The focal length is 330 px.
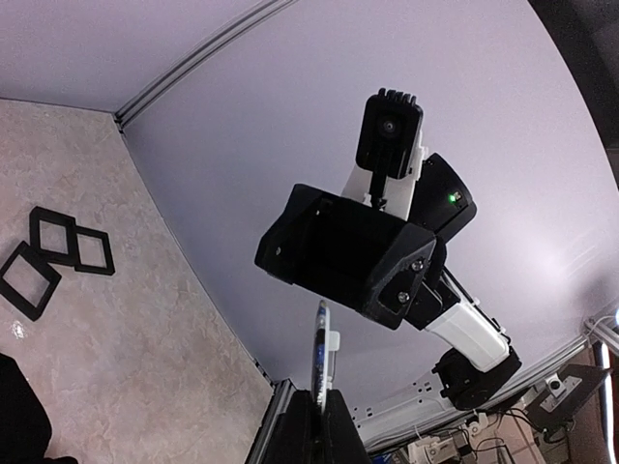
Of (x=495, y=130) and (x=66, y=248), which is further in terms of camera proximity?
(x=495, y=130)

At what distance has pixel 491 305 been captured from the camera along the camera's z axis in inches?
25.68

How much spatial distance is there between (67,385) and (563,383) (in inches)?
38.76

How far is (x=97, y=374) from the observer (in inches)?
13.19

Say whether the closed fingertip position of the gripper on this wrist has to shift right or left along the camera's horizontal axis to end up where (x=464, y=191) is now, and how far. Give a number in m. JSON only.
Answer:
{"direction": "right", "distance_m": 0.132}

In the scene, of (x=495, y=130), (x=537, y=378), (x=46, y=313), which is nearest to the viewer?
(x=46, y=313)

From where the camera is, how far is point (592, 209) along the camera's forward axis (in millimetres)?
582

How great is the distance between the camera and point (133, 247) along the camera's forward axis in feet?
1.722

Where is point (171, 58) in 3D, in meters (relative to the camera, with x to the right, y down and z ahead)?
(-0.287, -0.356, 0.609)

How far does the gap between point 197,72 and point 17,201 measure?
1.553 ft

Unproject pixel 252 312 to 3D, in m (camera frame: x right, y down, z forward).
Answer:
(-0.123, 0.185, 0.729)

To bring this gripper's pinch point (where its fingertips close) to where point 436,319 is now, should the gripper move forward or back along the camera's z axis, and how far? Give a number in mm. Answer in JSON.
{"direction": "forward", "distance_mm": 251}

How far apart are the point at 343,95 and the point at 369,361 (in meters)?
0.566

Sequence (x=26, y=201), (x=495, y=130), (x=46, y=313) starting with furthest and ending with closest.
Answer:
(x=495, y=130), (x=26, y=201), (x=46, y=313)

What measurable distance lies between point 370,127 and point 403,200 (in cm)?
5.5

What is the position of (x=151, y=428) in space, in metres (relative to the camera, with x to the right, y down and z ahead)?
(-0.206, 0.262, 0.359)

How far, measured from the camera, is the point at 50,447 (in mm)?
223

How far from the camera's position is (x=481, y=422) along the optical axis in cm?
68.3

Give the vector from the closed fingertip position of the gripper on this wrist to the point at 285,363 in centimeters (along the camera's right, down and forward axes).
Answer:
(-5.3, 25.9, 64.8)

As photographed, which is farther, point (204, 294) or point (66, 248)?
point (204, 294)

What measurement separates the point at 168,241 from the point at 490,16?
2.694 ft

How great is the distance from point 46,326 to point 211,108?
1.742ft

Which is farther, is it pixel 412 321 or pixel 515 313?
pixel 515 313

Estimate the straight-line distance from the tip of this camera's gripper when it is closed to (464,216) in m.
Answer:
0.249

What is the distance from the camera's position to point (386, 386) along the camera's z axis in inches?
28.05

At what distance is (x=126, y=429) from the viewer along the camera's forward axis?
12.78 inches

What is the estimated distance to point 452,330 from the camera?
1.166 feet
